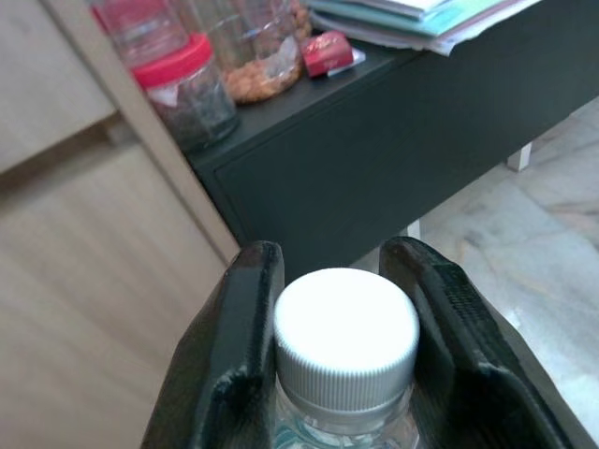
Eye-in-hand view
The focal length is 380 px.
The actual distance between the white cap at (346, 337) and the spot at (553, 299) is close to 890 mm.
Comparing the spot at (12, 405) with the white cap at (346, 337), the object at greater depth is the spot at (12, 405).
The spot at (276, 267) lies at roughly 79 mm from the camera.
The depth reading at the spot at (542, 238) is 879 mm.
